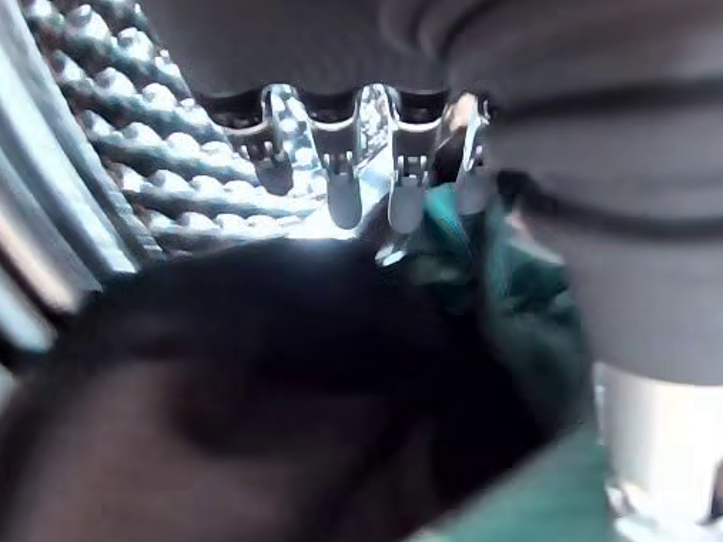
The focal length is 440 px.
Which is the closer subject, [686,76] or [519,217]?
[686,76]

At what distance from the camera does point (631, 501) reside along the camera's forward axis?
0.08 metres

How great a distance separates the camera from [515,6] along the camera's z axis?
5.2 centimetres

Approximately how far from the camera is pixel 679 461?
0.07 m

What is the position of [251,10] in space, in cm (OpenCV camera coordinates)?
(-1.7, -4.1, 7.6)

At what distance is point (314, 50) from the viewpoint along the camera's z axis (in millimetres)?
82

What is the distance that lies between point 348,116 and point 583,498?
0.12 metres

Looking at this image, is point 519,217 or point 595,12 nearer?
point 595,12

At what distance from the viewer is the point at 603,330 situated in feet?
0.23

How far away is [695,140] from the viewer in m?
0.05

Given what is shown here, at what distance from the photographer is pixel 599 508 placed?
0.10 meters

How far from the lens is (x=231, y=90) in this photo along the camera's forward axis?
10.2 centimetres

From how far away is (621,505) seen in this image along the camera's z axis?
0.08 meters

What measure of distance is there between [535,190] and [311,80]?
0.161 ft

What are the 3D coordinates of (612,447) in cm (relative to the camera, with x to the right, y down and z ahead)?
(4.7, 3.3, 7.9)

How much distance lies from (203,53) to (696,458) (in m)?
0.11

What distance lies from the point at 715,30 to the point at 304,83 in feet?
0.22

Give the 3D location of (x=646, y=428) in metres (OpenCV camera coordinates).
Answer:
(0.047, 0.026, 0.070)

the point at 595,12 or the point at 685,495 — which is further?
the point at 685,495

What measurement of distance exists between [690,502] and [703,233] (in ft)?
0.16

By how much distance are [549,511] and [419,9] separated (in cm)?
10.1
